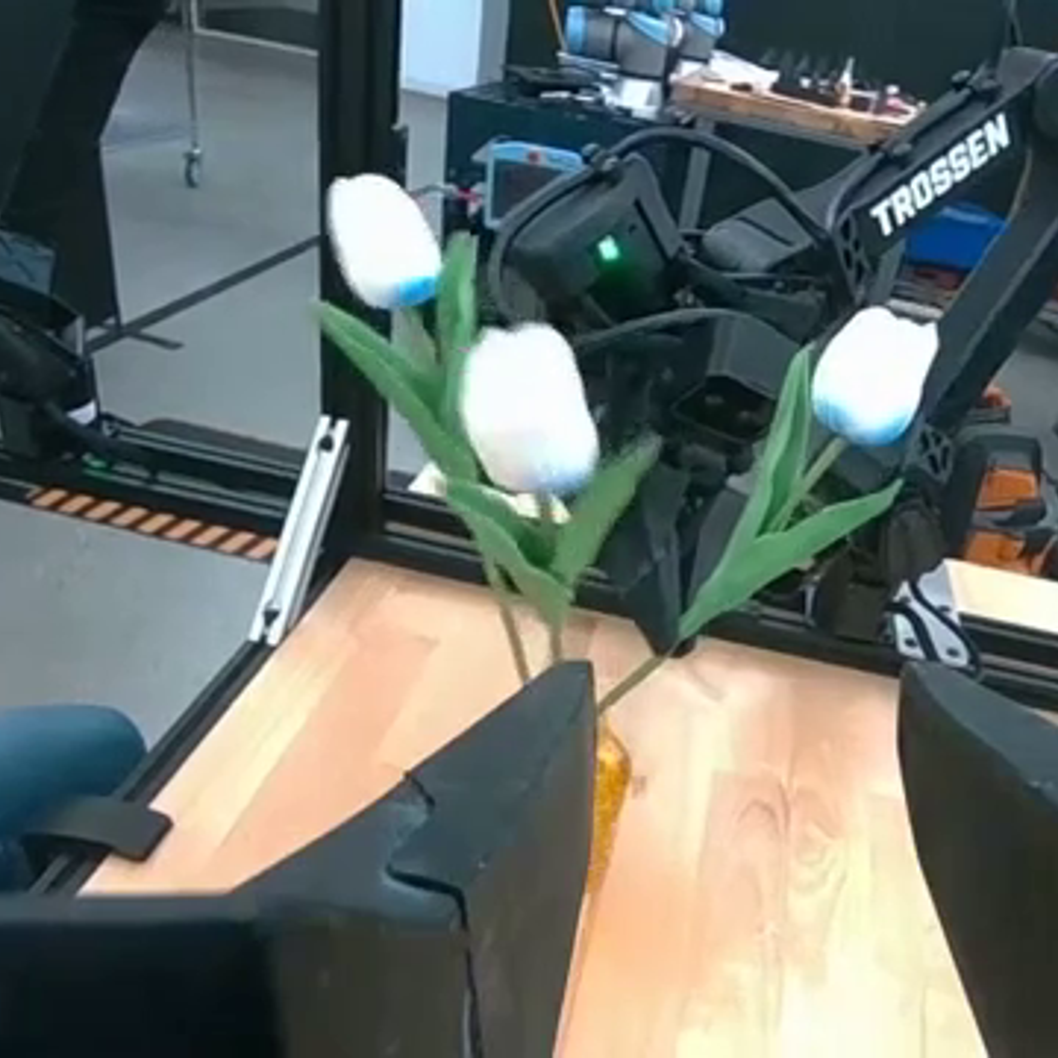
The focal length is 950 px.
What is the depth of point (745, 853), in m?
0.515
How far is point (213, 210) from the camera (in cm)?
398.0
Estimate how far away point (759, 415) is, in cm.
42.0
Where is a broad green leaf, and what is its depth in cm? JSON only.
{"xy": [395, 377], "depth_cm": 35.6}
